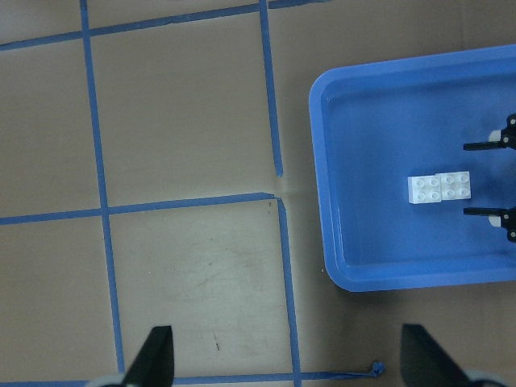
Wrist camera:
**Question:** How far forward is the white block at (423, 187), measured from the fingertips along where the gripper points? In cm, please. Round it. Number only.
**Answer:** 28

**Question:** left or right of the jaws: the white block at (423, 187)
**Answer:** right

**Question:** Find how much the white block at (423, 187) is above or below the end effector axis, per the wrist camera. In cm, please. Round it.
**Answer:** up by 3

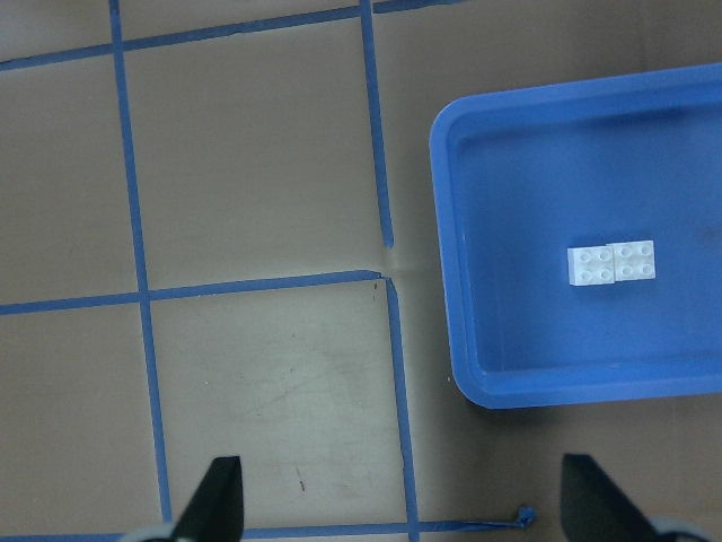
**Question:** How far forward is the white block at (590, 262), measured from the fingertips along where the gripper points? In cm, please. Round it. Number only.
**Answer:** 29

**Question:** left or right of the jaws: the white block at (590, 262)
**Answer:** right

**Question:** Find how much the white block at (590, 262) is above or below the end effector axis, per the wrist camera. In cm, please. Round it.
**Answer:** up by 3

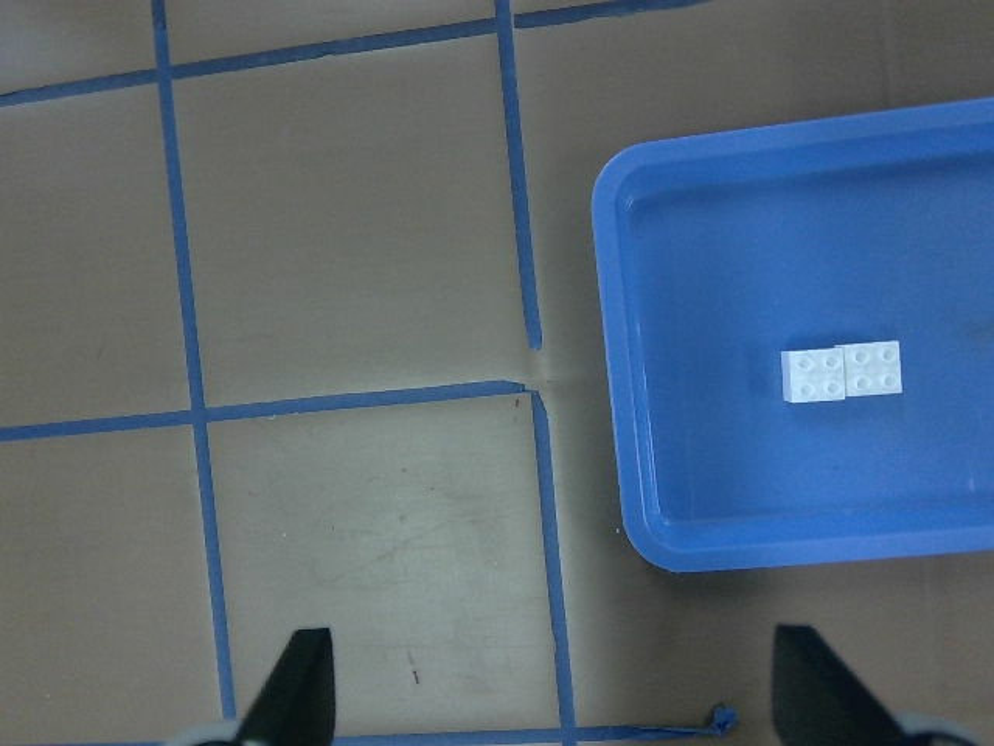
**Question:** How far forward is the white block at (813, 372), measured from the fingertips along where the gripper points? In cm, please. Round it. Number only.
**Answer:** 29

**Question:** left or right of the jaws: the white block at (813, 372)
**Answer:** right

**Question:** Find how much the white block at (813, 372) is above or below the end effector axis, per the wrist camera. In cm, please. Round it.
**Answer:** up by 3

